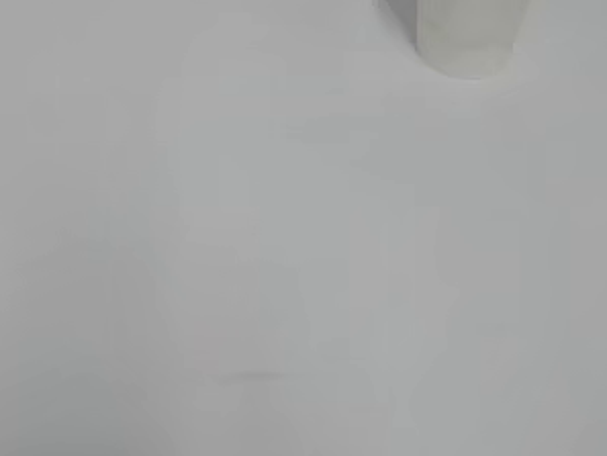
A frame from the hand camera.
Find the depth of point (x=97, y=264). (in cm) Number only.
44
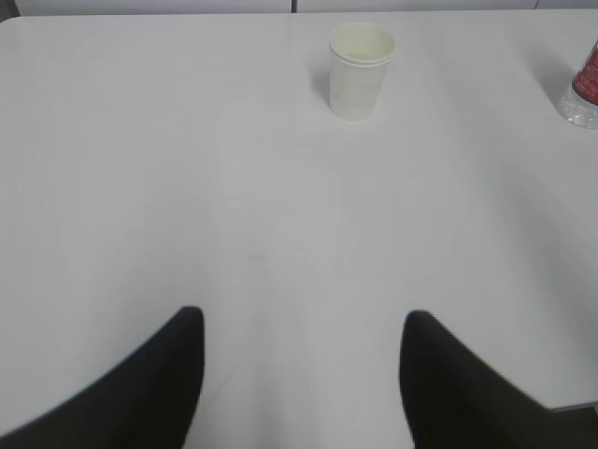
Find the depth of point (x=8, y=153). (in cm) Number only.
47
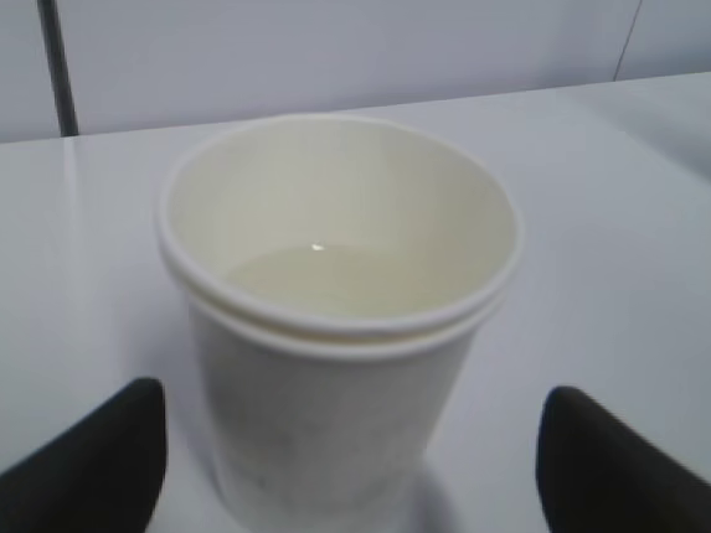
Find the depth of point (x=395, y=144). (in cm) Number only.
15
